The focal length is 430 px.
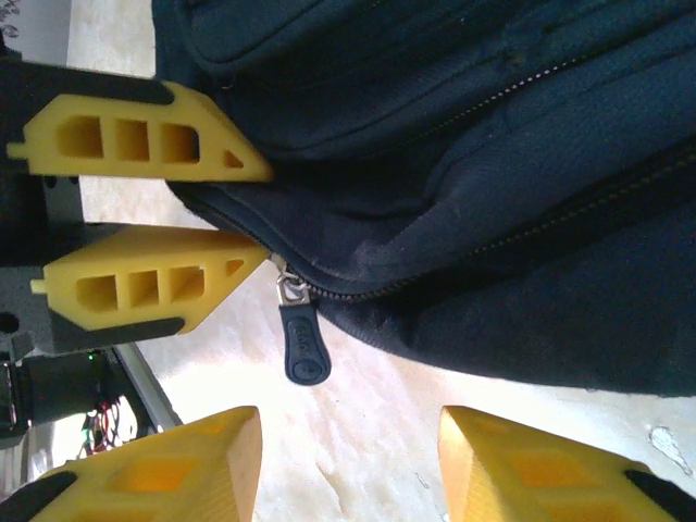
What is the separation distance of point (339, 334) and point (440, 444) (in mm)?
104

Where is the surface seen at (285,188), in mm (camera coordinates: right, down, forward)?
(-18, -22, 121)

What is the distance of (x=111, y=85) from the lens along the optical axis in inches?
4.12

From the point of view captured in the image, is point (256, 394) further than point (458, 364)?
Yes

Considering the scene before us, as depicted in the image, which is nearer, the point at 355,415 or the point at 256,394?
the point at 355,415

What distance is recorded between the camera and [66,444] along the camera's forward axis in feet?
1.750

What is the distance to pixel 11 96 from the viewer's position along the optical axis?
97 millimetres

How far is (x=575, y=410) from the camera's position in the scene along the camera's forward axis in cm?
12.5

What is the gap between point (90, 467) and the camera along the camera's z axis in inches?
2.57

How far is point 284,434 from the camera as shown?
0.224 meters

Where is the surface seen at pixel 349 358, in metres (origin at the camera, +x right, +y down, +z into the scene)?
(0.001, 0.041, 0.189)

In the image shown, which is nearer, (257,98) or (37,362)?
(257,98)

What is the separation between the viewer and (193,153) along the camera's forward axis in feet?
0.407

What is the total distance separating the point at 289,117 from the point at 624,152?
3.42 inches

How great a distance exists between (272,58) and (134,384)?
345mm

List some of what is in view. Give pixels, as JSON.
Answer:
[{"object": "student bag", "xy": [489, 162]}]

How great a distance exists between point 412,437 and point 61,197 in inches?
6.15

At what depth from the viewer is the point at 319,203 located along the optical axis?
4.50 inches
